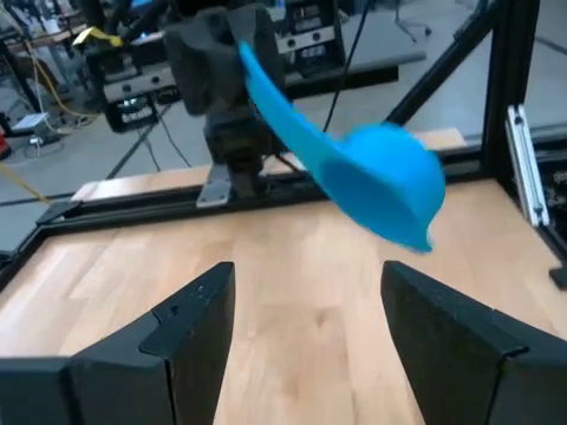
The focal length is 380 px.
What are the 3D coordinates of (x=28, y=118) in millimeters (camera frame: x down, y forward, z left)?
(-1029, 4122, 2790)

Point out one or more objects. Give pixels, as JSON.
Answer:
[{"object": "cup", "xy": [380, 177]}]

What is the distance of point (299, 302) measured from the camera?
43.2cm

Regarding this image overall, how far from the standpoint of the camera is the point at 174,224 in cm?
61.2

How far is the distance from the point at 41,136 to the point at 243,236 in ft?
13.853

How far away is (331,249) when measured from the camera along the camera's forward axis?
1.622 feet

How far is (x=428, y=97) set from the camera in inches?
19.37

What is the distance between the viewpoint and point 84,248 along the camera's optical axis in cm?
60.6

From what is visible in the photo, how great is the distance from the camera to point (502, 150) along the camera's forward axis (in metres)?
0.516

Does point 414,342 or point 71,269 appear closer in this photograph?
point 414,342

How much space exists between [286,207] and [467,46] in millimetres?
317

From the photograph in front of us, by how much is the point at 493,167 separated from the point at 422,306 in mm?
530

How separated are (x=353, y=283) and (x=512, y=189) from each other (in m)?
0.267

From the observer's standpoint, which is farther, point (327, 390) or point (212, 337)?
point (327, 390)

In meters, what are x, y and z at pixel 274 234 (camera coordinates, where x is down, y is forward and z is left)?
(0.031, 0.543, 0.013)

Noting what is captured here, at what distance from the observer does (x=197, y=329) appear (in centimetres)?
6.9

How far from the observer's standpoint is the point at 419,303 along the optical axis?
0.085m

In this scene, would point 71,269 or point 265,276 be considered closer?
point 265,276
